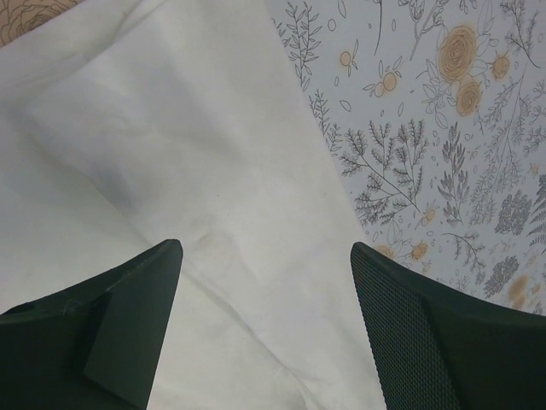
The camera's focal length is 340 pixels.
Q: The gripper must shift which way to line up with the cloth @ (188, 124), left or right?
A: left
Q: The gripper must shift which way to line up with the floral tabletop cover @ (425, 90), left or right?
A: right
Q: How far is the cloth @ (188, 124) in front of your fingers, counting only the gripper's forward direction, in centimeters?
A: approx. 7.4 centimeters
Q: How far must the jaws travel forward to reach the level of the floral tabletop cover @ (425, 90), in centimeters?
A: approx. 14.6 centimeters
